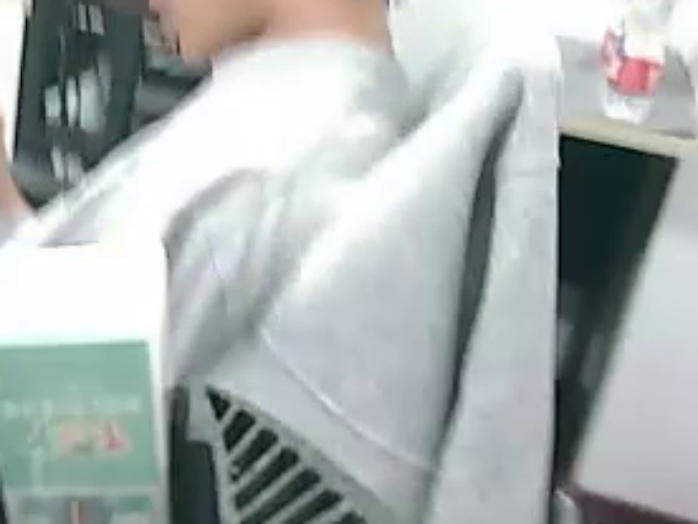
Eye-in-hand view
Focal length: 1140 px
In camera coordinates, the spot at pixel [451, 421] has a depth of 65.3 cm.
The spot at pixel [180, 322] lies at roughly 63.3 cm from the camera.
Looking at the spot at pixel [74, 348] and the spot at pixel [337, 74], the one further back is the spot at pixel [337, 74].
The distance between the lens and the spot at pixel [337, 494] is 11.0 cm.
